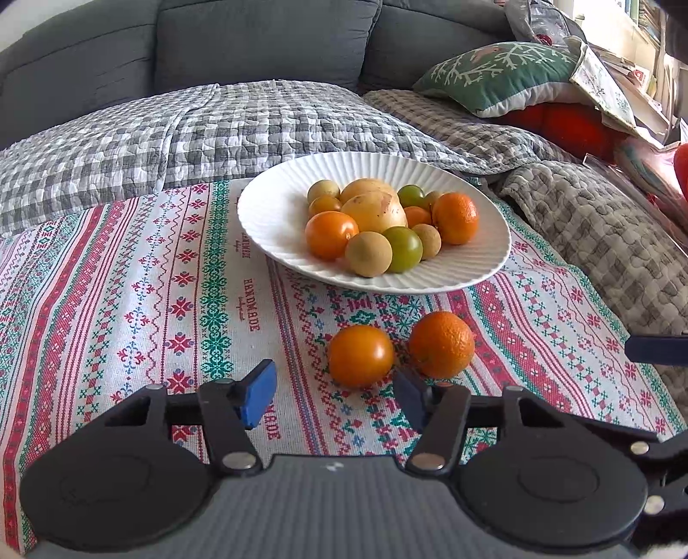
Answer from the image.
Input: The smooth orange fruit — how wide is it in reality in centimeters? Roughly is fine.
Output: 4 cm.
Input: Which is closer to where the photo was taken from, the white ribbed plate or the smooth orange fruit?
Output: The smooth orange fruit.
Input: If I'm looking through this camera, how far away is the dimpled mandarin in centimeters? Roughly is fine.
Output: 16 cm.
